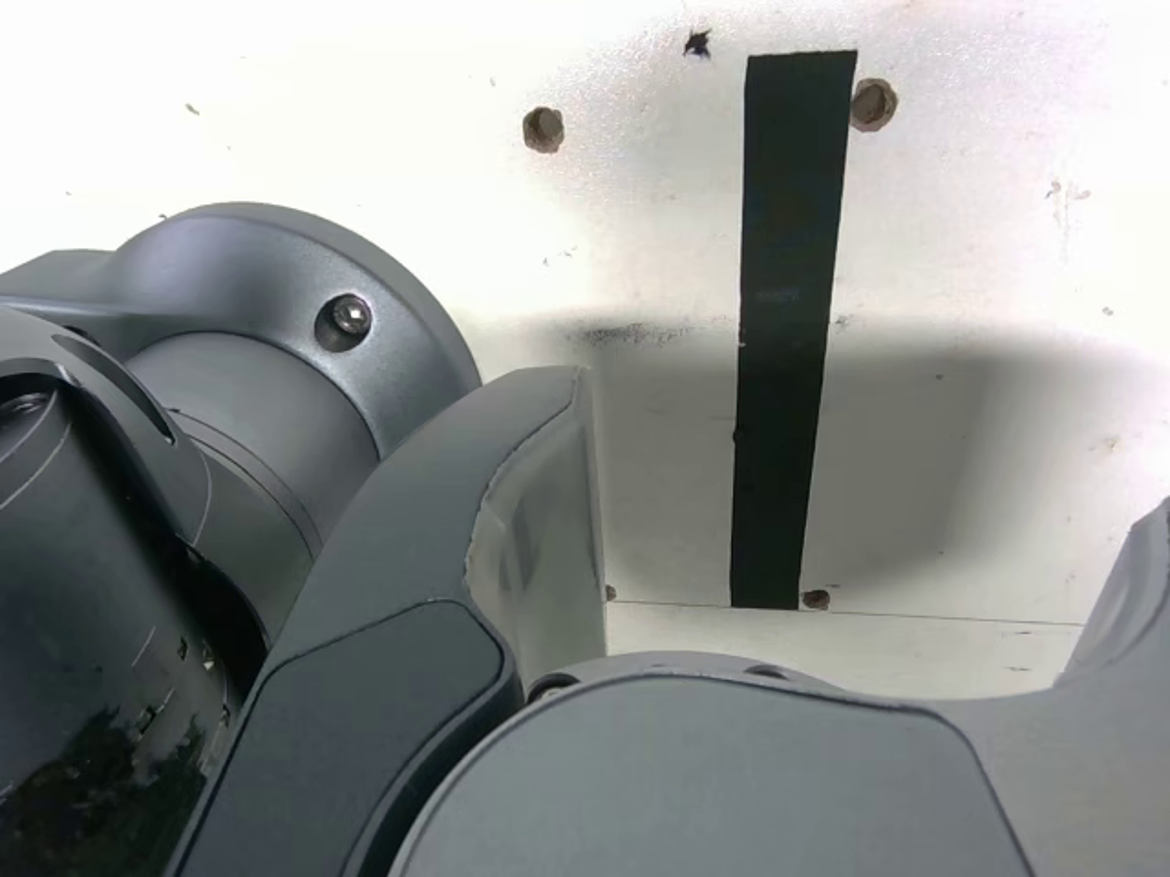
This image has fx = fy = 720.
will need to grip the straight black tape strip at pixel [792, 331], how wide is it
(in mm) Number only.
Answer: 20
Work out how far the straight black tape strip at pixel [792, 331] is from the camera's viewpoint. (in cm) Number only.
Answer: 16.4
